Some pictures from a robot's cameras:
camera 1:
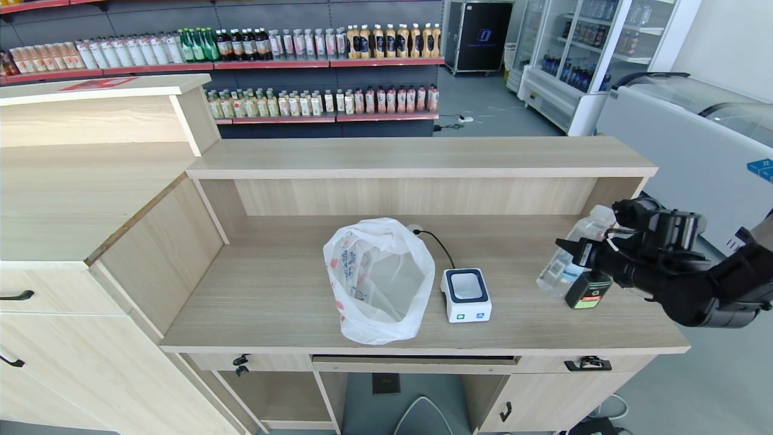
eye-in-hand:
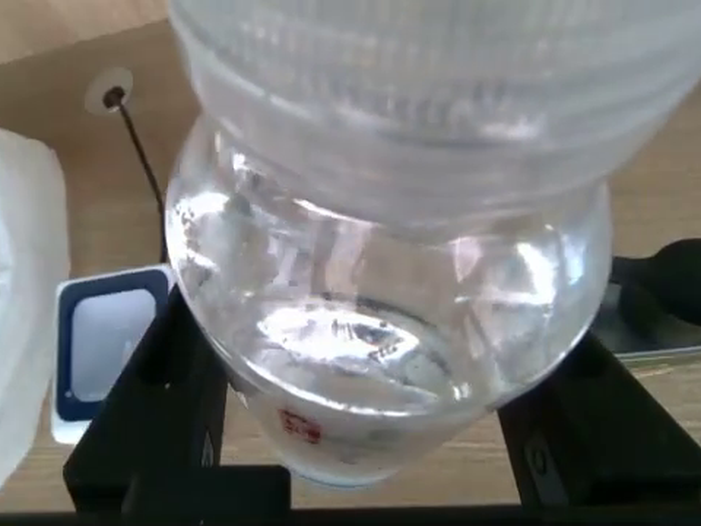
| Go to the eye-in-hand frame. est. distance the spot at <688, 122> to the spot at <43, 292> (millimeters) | 458 |
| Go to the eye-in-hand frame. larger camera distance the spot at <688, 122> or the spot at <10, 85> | spot at <10, 85> |
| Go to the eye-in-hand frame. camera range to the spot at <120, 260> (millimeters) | 373 |
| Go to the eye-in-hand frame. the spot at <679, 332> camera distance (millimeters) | 177 |
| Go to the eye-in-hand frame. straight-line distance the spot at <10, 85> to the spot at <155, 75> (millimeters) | 183 |
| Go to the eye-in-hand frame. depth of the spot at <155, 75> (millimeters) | 437 |
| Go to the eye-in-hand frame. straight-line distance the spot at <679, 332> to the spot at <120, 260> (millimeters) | 363 |
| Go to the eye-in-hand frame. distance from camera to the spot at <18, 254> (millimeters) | 303 |
